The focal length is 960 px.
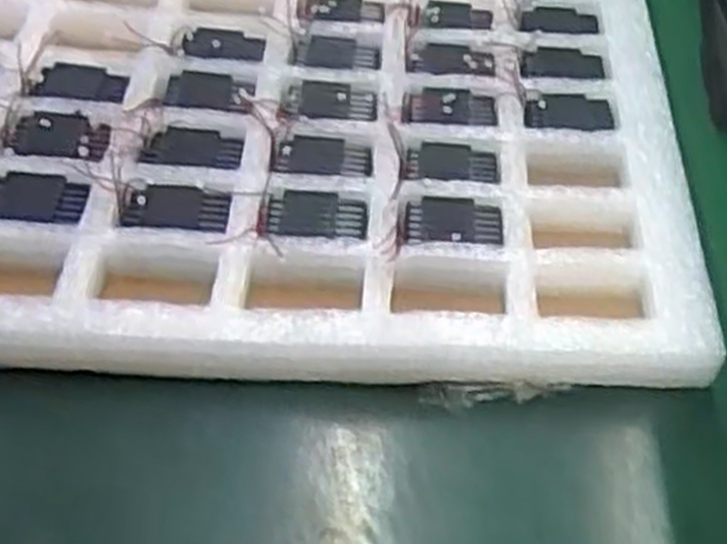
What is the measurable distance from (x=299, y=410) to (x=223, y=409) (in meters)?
0.027

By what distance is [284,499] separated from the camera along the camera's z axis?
1.111ft

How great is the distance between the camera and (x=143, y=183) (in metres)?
0.394

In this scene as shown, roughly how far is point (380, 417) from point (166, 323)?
0.082 meters

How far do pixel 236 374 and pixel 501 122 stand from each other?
0.519 ft

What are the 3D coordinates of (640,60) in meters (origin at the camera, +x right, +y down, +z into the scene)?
(0.132, -0.101, 0.441)

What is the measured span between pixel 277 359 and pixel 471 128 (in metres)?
0.134

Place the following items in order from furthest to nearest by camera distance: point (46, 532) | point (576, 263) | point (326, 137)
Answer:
point (326, 137), point (576, 263), point (46, 532)

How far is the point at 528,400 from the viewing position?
36.0 cm

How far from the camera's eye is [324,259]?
1.217 ft

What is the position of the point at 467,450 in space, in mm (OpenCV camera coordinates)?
(38, 63, 351)

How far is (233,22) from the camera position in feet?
1.503

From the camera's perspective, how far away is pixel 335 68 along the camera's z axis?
435mm

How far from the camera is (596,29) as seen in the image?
46.2cm

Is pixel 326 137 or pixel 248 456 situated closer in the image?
pixel 248 456

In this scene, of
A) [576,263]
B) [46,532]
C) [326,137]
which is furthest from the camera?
[326,137]

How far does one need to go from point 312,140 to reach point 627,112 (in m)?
0.142

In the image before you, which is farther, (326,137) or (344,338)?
(326,137)

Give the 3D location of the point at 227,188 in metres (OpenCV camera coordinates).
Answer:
(-0.053, -0.034, 0.391)

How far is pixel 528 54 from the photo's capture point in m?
0.447

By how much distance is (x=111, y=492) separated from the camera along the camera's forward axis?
13.45 inches

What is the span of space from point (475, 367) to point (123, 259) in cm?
13.9

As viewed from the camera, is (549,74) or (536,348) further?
(549,74)
